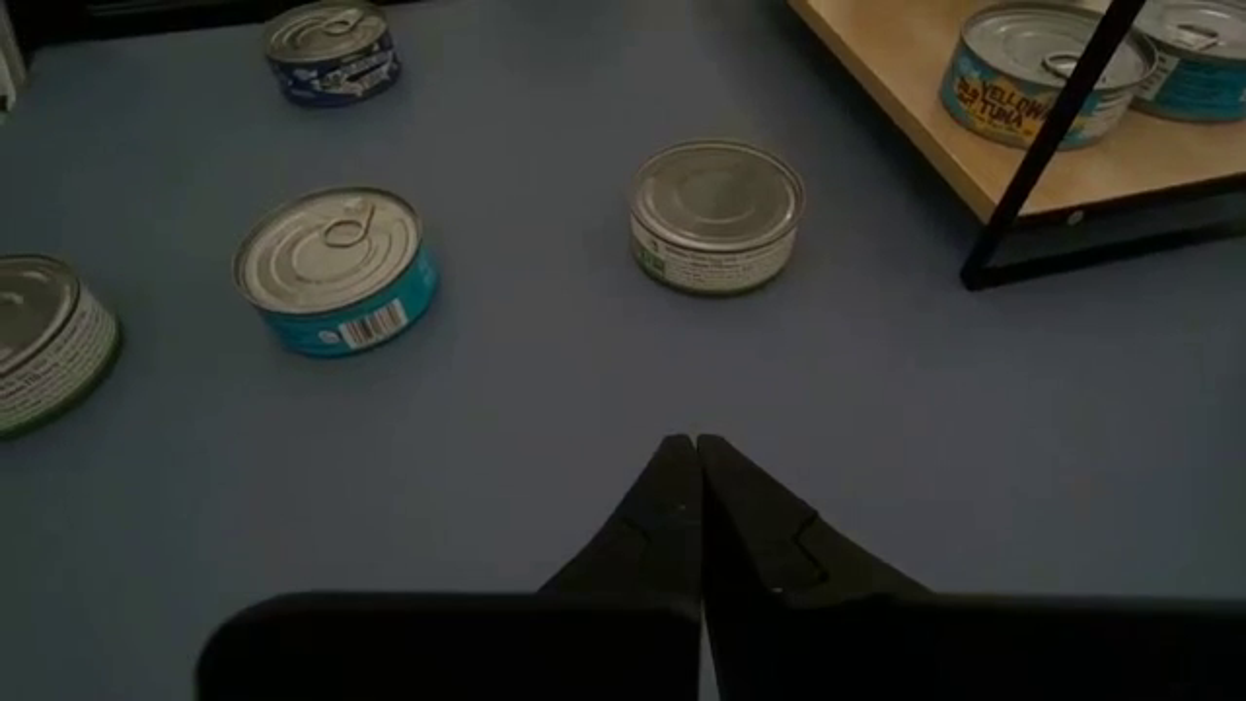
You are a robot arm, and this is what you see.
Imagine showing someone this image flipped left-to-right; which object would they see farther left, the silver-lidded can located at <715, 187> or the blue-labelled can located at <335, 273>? the silver-lidded can
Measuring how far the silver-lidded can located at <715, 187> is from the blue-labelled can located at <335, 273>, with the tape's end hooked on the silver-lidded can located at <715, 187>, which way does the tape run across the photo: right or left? left
